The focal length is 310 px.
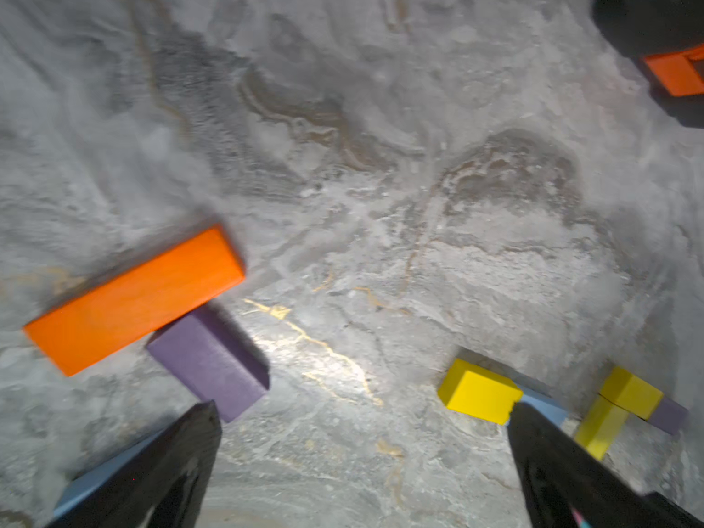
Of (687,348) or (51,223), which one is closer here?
(51,223)

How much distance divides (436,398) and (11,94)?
10.90 inches

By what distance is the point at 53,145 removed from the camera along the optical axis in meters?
0.14

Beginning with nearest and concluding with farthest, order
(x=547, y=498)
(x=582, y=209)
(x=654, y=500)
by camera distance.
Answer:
(x=547, y=498) < (x=582, y=209) < (x=654, y=500)

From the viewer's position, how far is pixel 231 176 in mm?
155

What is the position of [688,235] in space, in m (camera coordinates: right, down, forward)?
(0.299, -0.024, 0.260)

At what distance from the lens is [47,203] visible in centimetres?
14.1

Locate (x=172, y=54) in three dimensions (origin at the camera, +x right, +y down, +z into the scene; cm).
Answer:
(-7.9, -8.7, 13.5)

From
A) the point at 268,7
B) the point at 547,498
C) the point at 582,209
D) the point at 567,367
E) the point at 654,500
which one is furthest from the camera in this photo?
the point at 654,500

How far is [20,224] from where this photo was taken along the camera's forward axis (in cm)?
14.1

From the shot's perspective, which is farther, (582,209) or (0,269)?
(582,209)

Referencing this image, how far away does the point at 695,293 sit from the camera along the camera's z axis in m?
0.29

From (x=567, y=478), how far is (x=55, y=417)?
0.23 meters

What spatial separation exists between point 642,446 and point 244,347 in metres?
0.43

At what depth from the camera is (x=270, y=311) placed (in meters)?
0.18

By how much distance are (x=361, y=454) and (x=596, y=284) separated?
22.3 cm

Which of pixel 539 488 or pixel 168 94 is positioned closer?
pixel 539 488

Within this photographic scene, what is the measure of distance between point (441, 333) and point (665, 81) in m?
0.21

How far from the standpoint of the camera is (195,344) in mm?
161

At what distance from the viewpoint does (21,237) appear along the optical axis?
14.2cm

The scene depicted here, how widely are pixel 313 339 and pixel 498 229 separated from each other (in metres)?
0.14

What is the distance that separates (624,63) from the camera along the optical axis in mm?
195

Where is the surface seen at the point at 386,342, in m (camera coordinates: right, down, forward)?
(0.023, 0.048, 0.206)
